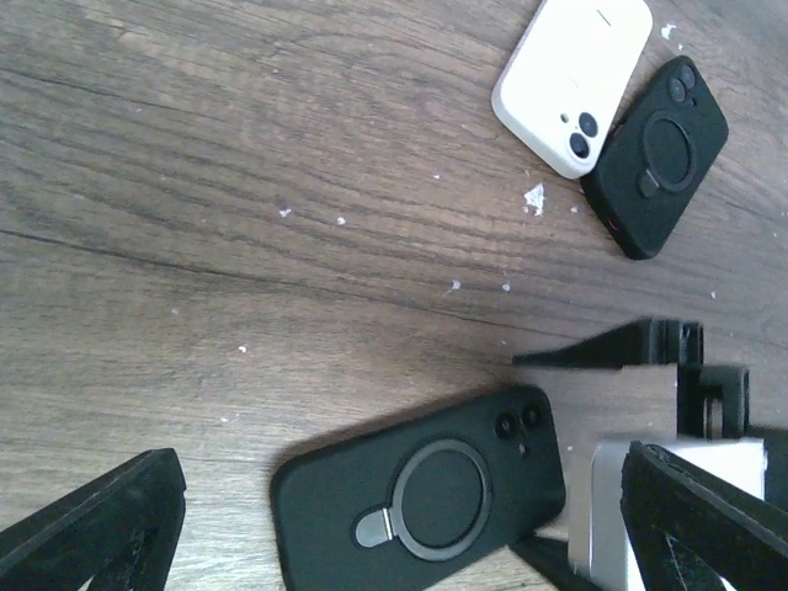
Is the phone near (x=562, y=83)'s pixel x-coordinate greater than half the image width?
yes
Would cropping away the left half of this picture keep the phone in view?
yes
